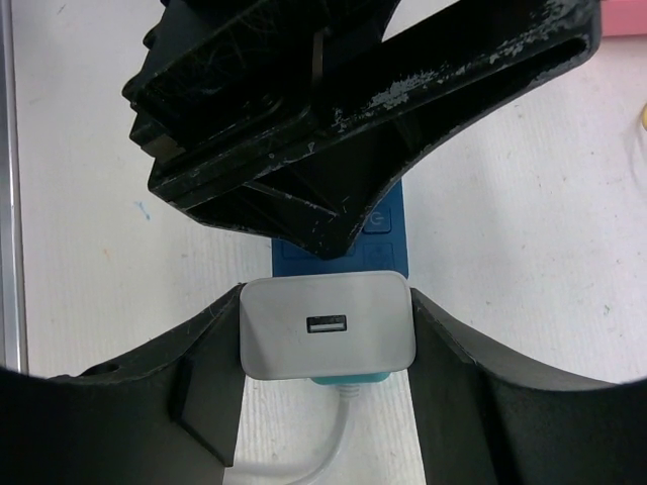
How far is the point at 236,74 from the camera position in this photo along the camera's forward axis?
81 millimetres

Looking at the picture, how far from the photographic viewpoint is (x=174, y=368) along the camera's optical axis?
0.249 ft

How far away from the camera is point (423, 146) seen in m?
0.09

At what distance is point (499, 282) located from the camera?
25.7 centimetres

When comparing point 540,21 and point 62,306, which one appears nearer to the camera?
point 540,21

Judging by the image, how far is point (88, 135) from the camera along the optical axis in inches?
10.74

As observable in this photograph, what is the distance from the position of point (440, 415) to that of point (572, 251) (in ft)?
0.70

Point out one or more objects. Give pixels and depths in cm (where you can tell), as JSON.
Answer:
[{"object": "white cord", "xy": [303, 470]}, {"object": "plug", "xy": [327, 325], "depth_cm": 12.1}]

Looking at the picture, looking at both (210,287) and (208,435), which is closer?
(208,435)

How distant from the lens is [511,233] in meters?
0.26

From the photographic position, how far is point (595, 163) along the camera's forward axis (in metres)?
0.27

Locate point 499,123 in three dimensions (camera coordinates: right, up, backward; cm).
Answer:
(11.6, 8.7, -27.3)

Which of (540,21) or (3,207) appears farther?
(3,207)

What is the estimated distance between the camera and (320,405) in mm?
247

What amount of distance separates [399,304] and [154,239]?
19.8 cm

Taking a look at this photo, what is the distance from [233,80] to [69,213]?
241mm

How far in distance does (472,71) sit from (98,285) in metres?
0.27

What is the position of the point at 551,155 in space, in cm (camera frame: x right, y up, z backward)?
(15.0, 6.4, -27.0)
